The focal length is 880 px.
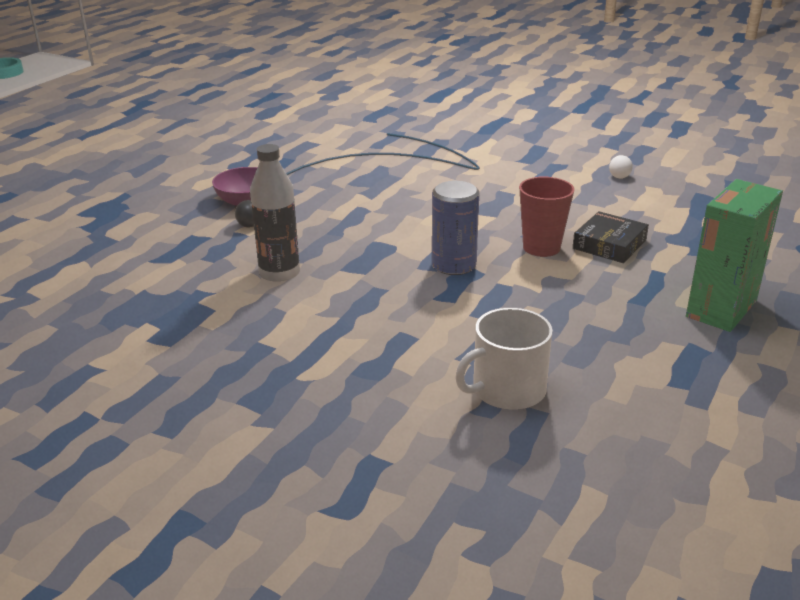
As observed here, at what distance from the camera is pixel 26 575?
80.9 cm

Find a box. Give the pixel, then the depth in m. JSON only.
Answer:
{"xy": [733, 253], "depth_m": 1.086}

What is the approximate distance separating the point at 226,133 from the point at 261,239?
601 mm

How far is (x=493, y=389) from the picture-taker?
1000 millimetres

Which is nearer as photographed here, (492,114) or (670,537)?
(670,537)

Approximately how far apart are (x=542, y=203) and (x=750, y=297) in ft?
1.006

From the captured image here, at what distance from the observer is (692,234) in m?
1.367

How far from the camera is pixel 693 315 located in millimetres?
1158

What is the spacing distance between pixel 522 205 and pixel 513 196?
0.211 m

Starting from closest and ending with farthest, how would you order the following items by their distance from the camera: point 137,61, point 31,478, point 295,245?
point 31,478 < point 295,245 < point 137,61

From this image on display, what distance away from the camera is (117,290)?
124.1cm

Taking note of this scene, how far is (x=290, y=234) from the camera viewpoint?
1.230 m

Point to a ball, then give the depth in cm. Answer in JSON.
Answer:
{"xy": [244, 213], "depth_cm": 137.5}

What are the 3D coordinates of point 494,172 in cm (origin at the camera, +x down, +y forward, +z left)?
(-22.9, 157.7, -16.9)

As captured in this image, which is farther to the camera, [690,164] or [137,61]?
[137,61]

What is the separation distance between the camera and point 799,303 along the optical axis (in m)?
1.193

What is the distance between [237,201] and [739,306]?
0.785 metres

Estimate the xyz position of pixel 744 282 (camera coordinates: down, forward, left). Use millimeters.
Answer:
(-22, 1107, -434)

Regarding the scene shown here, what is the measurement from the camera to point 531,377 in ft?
3.239
